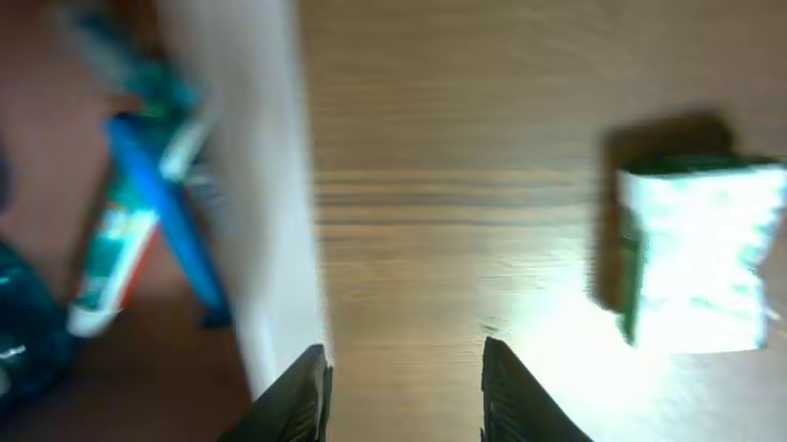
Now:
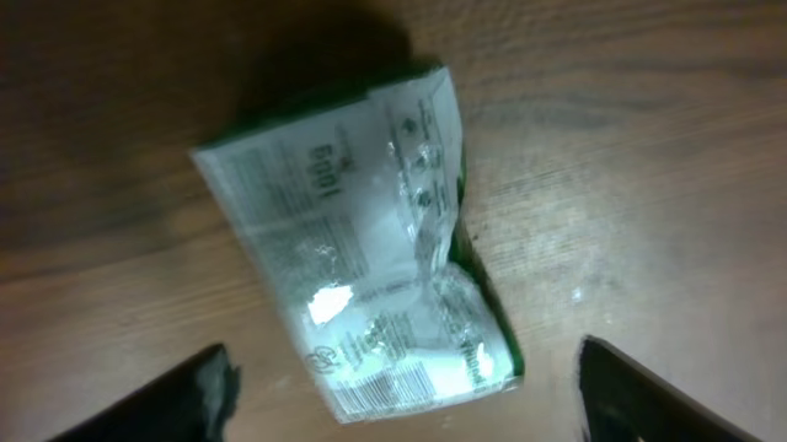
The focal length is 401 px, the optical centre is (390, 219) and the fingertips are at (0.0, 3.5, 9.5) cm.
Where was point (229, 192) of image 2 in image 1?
[658, 201]
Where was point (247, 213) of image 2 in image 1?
[663, 214]
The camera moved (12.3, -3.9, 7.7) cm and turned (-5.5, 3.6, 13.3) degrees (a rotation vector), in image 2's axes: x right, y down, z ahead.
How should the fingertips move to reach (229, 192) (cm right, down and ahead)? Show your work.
Match in image 1: (658, 201)
Lens distortion: small
With the camera's turn undone = (658, 201) rotated by (5.5, -3.6, -13.3) degrees = (612, 107)
Parallax in x = 612 - 229 = 383 px
Pixels from centre = 612 - 390 = 222 px
Depth = (focal length * move right - pixels from centre * move ahead) / parallax = (401 * 12.3 - 222 * 7.7) / 383 = (4932.3 - 1709.4) / 383 = 3222.9 / 383 = 8.4 cm
Right of the camera = (x - centre x) * depth / focal length = (229 - 390) * 8.4 / 401 = -3.4 cm
Down from the camera = (y - centre y) * depth / focal length = (192 - 219) * 8.4 / 401 = -0.6 cm
Offset = (right, down, depth) - fingertips = (-3.4, -0.6, 8.4) - (0.0, 3.5, 9.5) = (-3.4, -4.1, -1.1) cm
Between the fingers? no
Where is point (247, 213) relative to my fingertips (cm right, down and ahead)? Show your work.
Match in image 1: (663, 214)
Lens distortion: small
With the camera's turn undone = (663, 214) rotated by (5.5, -3.6, -13.3) degrees = (619, 118)
Parallax in x = 619 - 247 = 372 px
Pixels from centre = 619 - 390 = 229 px
Depth = (focal length * move right - pixels from centre * move ahead) / parallax = (401 * 12.3 - 229 * 7.7) / 372 = (4932.3 - 1763.3) / 372 = 3169 / 372 = 8.5 cm
Right of the camera = (x - centre x) * depth / focal length = (247 - 390) * 8.5 / 401 = -3.0 cm
Down from the camera = (y - centre y) * depth / focal length = (213 - 219) * 8.5 / 401 = -0.1 cm
Offset = (right, down, depth) - fingertips = (-3.0, -0.1, 8.5) - (0.0, 3.5, 9.5) = (-3.0, -3.6, -1.0) cm
Between the fingers? no
